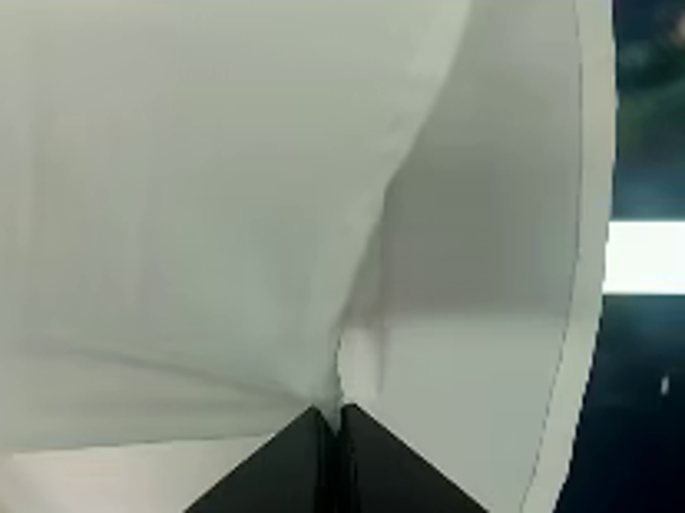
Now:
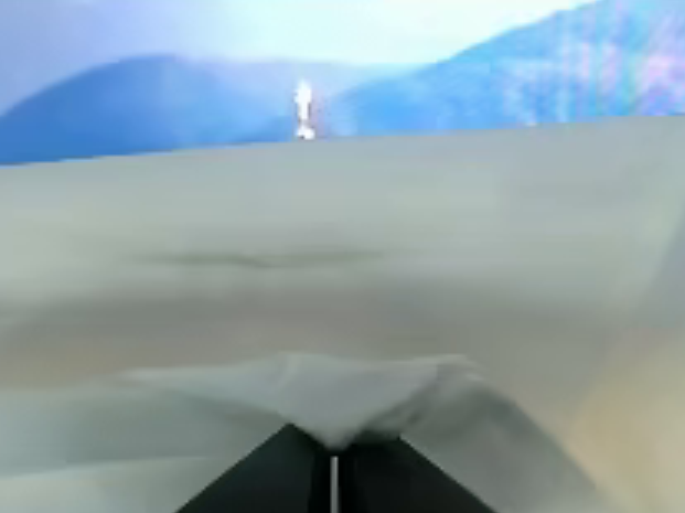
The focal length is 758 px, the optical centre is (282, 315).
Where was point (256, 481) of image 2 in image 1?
on the gripper
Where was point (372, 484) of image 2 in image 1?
on the gripper
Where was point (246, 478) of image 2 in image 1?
on the gripper
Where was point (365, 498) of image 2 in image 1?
on the gripper
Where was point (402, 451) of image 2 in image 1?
on the gripper
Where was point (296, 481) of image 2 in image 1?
on the gripper
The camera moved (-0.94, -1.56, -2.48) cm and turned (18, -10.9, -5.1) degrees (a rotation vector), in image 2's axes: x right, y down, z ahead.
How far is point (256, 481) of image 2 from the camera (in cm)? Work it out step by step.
Match in image 1: it moves with the camera, so can't triangulate
Depth ≈ 12.4 cm
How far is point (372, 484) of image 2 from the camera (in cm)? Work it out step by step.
Match in image 1: it moves with the camera, so can't triangulate
Depth ≈ 12.2 cm
